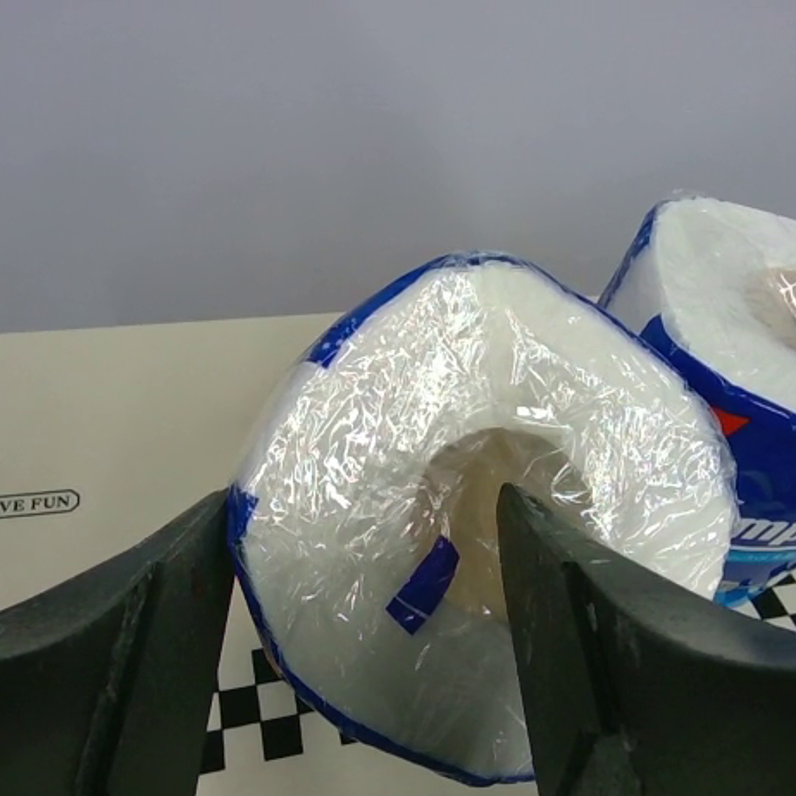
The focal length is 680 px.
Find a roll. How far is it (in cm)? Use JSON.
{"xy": [474, 378], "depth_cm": 13.6}
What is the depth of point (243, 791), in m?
0.203
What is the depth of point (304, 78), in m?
0.420
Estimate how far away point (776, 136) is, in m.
0.463
